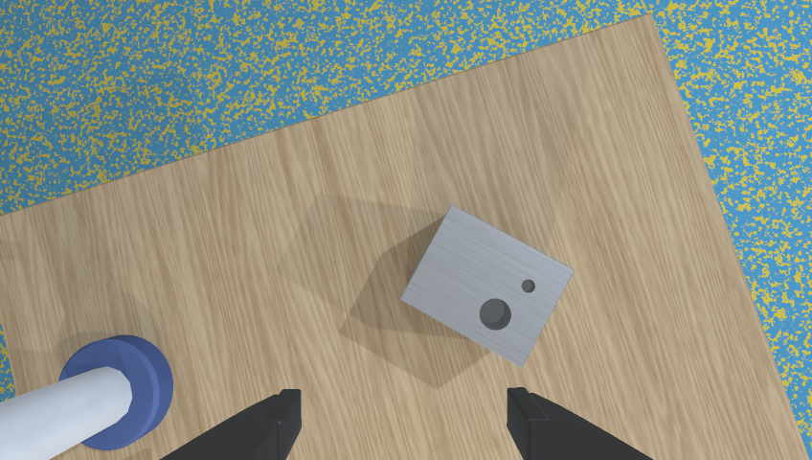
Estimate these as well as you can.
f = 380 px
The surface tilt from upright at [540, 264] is 90 deg.
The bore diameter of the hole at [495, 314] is 21 millimeters.
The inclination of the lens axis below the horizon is 85 deg.
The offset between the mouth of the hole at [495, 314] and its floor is 25 millimeters.
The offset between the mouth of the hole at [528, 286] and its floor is 10 millimeters.
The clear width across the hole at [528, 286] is 9 millimeters.
